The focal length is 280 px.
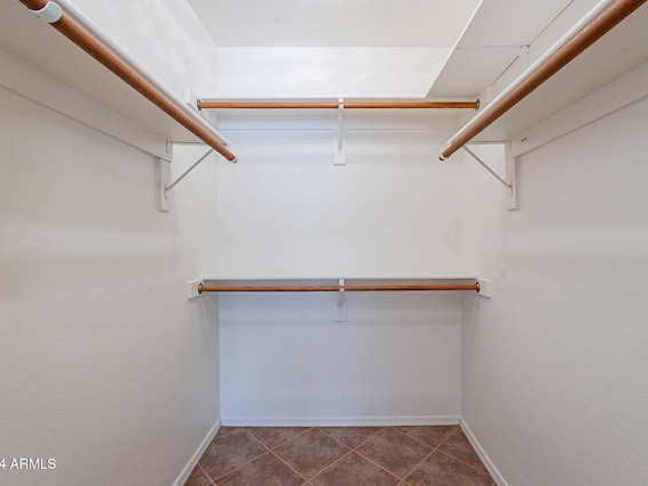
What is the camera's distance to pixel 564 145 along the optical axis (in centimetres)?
100

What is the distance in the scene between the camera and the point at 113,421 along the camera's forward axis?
1.06 metres

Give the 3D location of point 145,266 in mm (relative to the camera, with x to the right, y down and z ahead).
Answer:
(-747, 101, 1234)

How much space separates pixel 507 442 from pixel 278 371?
53.5 inches

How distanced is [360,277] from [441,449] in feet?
3.75

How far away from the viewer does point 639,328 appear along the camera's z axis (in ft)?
2.42

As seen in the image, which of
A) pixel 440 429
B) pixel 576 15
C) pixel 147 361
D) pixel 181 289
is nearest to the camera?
pixel 576 15

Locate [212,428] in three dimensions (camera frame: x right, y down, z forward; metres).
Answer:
(-0.70, 1.18, 1.84)

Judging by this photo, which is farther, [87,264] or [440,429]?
[440,429]

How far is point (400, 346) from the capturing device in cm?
192

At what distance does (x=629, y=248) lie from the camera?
76cm

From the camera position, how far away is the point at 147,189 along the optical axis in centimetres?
127

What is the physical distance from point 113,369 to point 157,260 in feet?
1.51

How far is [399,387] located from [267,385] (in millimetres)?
906

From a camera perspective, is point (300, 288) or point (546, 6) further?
point (300, 288)

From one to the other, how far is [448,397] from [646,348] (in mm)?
1410

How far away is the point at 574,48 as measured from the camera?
0.60m

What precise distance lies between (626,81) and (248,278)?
70.2 inches

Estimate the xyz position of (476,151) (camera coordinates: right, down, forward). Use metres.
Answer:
(0.94, -0.56, 1.68)

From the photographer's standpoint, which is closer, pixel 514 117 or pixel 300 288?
pixel 514 117

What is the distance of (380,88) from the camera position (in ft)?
6.28

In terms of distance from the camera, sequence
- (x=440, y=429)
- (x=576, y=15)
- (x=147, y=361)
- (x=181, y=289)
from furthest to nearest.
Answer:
(x=440, y=429)
(x=181, y=289)
(x=147, y=361)
(x=576, y=15)

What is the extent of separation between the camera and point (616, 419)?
0.79 metres
